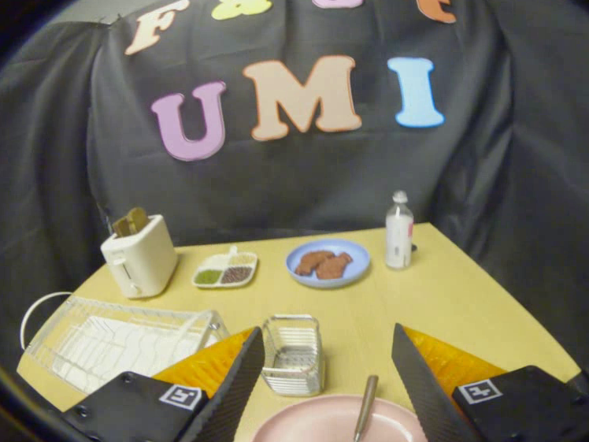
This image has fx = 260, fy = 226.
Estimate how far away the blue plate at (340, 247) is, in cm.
64.5
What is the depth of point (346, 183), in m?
0.847
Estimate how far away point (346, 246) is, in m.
0.672
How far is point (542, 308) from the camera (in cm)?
68.3
